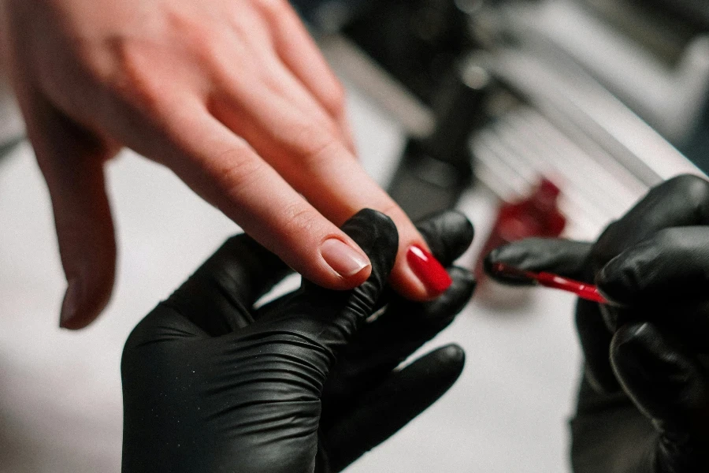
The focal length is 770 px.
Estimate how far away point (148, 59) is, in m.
0.249
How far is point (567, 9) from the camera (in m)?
0.399
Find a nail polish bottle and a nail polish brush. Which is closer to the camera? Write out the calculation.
Nail polish bottle: pixel (517, 229), depth ≈ 31.2 cm
Nail polish brush: pixel (552, 281), depth ≈ 23.3 cm
Depths: 23.3 < 31.2
Answer: nail polish brush
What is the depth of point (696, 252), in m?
0.208
